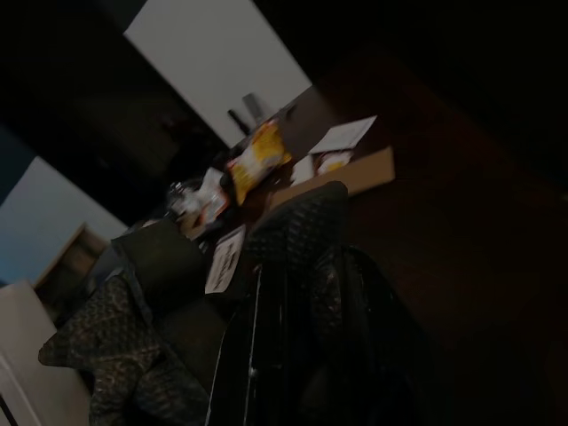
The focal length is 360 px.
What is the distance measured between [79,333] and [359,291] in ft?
0.251

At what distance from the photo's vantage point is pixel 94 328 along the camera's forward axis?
0.319ft

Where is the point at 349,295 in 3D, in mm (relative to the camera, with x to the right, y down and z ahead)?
(14, 20, 81)

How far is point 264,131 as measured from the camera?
21.89 inches

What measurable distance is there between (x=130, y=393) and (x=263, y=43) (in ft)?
2.766

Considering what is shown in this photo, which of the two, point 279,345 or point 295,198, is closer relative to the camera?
point 279,345

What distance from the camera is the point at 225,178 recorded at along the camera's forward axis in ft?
1.899

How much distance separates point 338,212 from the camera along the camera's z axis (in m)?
0.086

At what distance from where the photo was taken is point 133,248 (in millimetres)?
99

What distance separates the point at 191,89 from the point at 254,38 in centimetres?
21.8

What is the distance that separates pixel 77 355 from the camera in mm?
96

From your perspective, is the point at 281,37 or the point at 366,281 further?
the point at 281,37

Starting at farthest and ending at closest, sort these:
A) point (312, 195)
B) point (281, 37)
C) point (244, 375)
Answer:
point (281, 37) > point (312, 195) > point (244, 375)

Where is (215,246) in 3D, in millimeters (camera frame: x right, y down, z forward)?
(-94, 55, 485)

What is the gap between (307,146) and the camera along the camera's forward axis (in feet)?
1.640

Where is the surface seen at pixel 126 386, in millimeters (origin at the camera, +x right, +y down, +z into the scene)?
(-41, 47, 93)

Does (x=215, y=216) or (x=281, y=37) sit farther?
(x=281, y=37)

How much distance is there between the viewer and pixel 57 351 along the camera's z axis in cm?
9.7

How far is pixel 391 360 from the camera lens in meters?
0.065

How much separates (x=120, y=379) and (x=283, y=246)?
0.056 m

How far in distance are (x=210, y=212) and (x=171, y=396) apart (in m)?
0.473

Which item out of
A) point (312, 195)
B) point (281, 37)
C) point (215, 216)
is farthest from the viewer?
point (281, 37)
